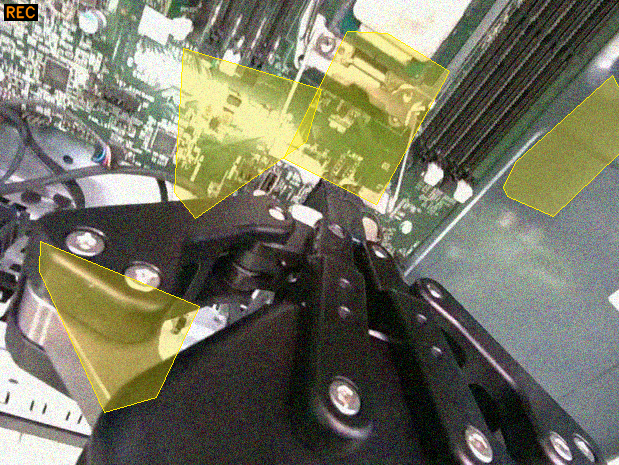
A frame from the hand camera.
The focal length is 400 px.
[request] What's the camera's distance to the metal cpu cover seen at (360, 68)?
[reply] ~18.5 centimetres.
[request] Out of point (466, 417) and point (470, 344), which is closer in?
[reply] Point (466, 417).
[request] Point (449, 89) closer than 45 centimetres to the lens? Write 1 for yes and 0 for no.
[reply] 1
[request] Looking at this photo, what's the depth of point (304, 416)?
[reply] ~6.0 centimetres.
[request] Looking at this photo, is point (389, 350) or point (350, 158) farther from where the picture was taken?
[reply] Point (350, 158).
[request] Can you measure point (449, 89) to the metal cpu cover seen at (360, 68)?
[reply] ~4.7 centimetres.
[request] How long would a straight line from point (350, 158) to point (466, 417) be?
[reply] ~16.4 centimetres.
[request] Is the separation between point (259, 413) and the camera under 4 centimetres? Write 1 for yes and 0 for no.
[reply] 0
